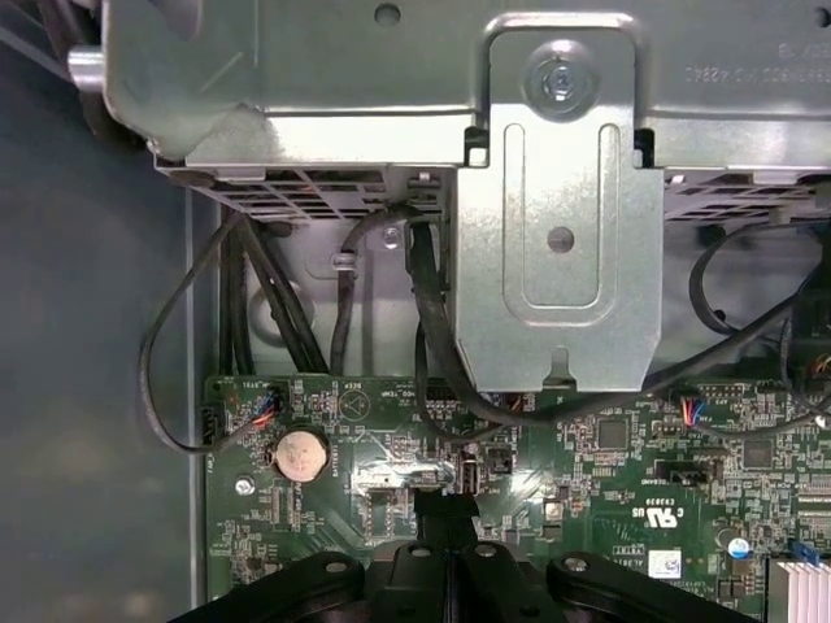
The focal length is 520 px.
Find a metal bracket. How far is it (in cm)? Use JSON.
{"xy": [558, 227], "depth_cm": 12.0}
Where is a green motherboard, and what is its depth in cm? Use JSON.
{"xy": [625, 486], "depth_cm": 20.5}
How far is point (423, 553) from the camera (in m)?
0.114
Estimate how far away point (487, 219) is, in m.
0.120
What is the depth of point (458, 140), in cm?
12.1
